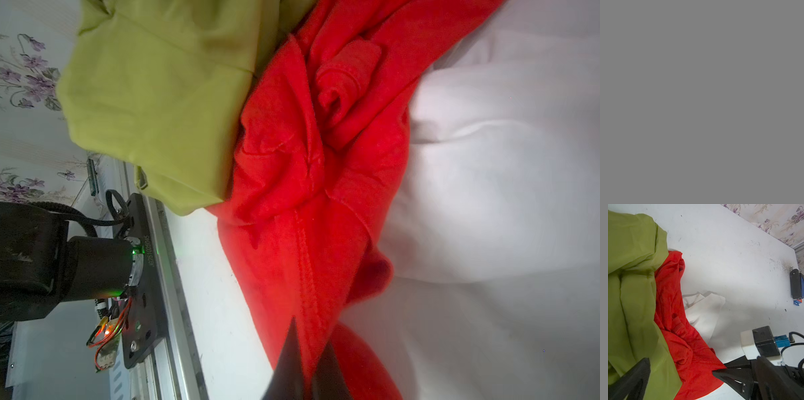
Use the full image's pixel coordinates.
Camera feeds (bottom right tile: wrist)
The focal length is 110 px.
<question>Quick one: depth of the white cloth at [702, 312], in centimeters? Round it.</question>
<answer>29</answer>
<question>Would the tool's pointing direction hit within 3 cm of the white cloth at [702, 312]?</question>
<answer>No</answer>
